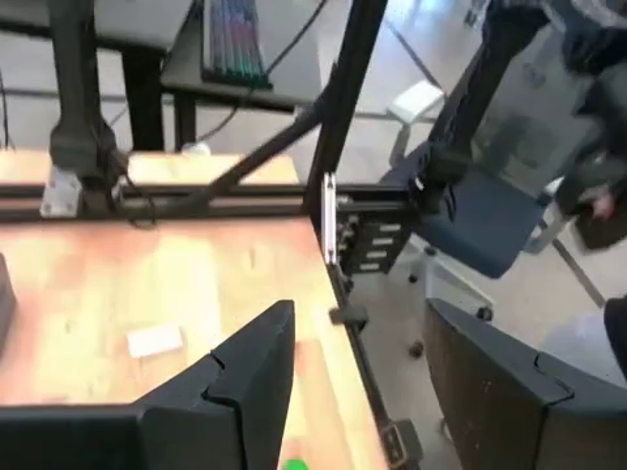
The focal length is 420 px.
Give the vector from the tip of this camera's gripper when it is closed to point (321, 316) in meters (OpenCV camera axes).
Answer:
(0.002, 0.107, 0.546)

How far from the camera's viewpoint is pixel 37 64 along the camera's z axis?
2.351 meters

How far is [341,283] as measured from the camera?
707 millimetres

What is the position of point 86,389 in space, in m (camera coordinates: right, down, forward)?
(-0.276, 0.188, 0.511)

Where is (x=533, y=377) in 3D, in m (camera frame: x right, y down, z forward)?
(0.034, 0.022, 0.064)

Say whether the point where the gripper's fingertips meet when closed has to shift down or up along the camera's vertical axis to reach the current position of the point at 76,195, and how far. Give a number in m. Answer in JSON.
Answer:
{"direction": "up", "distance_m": 0.084}

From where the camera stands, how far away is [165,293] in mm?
623

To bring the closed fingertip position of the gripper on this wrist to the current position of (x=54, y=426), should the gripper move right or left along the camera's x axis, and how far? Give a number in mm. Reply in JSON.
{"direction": "left", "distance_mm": 33}

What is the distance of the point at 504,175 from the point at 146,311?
4.520 ft

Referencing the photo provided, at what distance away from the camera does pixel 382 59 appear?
10.937ft

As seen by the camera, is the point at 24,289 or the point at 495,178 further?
the point at 495,178

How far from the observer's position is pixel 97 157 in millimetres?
596

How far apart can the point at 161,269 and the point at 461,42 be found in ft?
13.218

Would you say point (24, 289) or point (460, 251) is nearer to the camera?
point (24, 289)

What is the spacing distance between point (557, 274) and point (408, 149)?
3.338 ft

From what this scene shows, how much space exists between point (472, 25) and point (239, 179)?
4424 millimetres

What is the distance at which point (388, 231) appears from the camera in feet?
2.833

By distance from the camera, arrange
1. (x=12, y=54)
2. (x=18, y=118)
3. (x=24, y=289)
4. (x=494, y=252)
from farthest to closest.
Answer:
1. (x=12, y=54)
2. (x=18, y=118)
3. (x=494, y=252)
4. (x=24, y=289)

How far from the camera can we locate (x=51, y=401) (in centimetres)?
49.4

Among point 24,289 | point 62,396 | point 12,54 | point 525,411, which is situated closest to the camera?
point 525,411

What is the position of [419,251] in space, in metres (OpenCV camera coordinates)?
(0.451, 0.070, 1.789)

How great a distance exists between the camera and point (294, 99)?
0.939 metres

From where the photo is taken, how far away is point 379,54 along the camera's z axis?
338.1 centimetres

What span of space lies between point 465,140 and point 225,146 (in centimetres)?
154.3

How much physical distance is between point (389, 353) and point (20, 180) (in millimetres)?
1298

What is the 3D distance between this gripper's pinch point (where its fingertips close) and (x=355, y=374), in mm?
526
